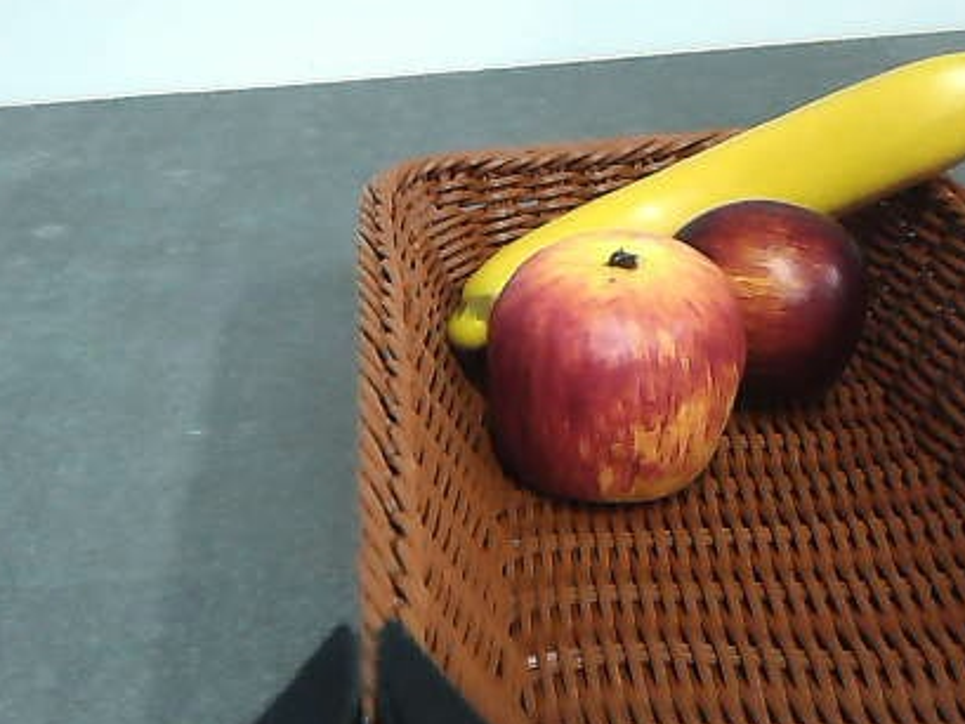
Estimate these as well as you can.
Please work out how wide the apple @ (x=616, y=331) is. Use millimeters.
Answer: 67
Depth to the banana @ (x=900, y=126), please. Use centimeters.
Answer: 33.3
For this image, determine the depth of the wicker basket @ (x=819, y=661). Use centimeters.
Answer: 25.7
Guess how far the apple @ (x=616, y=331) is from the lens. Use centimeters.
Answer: 27.3
